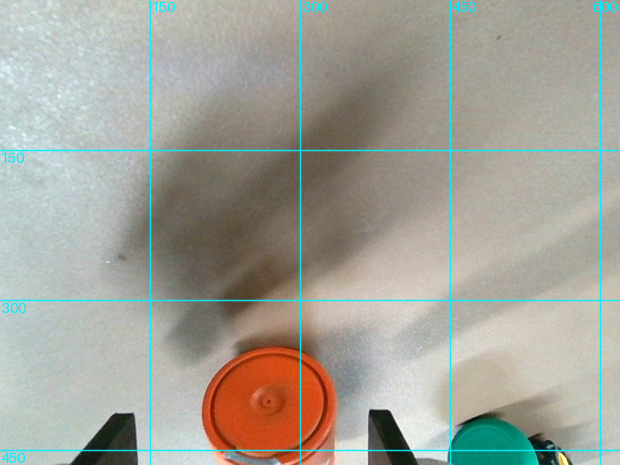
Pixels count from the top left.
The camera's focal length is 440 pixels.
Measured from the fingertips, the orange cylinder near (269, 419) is 1 inch away.
